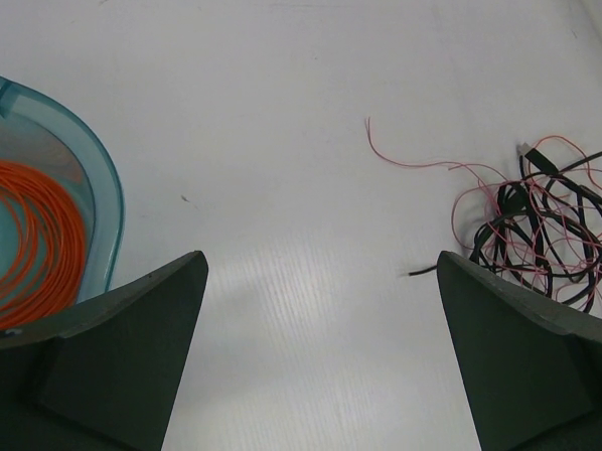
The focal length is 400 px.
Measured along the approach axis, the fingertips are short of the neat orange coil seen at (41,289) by 1.8 inches.
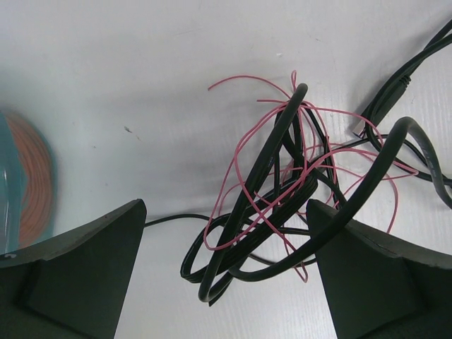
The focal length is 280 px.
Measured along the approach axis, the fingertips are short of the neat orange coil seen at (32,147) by 3.0 inches.
